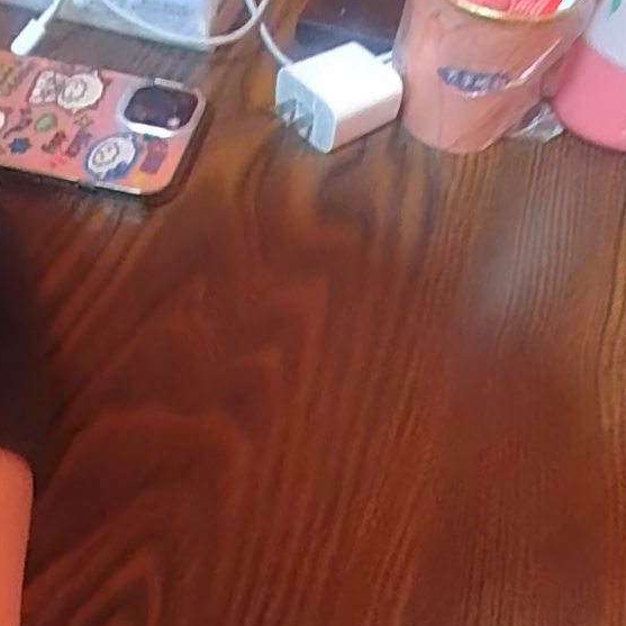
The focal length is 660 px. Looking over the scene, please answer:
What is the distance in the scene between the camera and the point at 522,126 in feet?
1.023

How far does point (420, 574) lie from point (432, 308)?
0.323 ft

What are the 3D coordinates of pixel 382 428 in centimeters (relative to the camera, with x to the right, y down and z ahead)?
(2.4, 3.9, 22.5)

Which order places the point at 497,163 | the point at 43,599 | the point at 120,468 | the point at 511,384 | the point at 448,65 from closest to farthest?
the point at 43,599, the point at 120,468, the point at 511,384, the point at 448,65, the point at 497,163

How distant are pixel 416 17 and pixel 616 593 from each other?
0.219 meters

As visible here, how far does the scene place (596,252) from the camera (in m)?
0.280

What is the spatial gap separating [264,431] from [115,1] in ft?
0.723

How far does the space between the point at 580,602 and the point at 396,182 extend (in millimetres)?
176

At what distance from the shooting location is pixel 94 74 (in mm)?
294

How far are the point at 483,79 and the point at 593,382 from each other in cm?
12.7

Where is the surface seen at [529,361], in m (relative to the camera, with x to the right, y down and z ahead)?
(0.080, 0.018, 0.246)

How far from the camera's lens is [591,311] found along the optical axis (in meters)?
0.262

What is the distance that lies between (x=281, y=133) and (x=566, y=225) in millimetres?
131

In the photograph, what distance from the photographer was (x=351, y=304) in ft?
0.824

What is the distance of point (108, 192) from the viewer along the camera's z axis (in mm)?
264

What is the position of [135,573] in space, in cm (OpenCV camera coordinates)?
(-5.2, 7.6, 19.1)

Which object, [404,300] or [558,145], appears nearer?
[404,300]

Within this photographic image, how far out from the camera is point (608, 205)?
29.8 cm

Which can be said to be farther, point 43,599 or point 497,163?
point 497,163

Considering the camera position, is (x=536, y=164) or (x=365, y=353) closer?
(x=365, y=353)

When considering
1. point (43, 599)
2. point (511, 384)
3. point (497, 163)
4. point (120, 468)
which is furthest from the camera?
point (497, 163)

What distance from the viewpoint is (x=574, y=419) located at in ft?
0.766

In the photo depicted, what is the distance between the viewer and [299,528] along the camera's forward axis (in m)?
0.202
